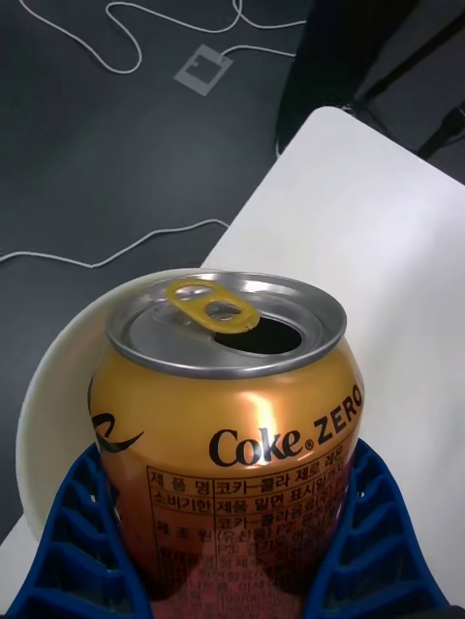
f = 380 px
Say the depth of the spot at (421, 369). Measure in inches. 20.4 in
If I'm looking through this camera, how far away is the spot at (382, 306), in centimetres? 53.6 cm
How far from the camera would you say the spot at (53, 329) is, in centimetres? 122.5 cm
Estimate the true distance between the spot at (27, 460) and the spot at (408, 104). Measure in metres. 1.981 m
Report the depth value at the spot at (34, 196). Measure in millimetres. 1335 mm
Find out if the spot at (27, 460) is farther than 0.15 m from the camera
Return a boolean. true
